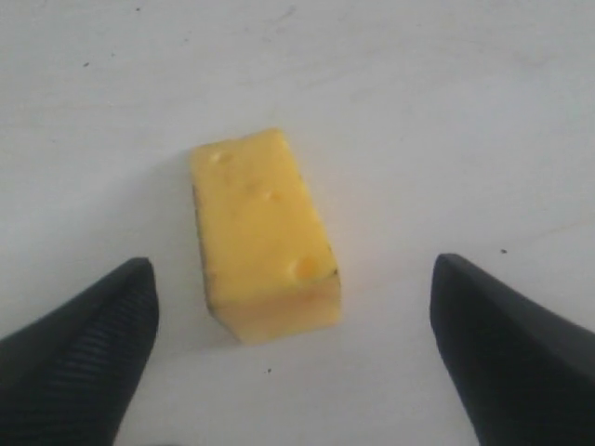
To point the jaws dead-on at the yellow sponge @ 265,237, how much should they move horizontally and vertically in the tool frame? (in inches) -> Shift 0.4 in to the left and 0.8 in up.
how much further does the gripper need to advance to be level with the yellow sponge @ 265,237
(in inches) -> 0.3 in along the approach axis.
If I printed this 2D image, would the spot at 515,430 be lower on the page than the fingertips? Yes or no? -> Yes.
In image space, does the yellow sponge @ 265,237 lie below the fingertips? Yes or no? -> No.
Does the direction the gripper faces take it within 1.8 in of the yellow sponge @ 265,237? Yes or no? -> yes
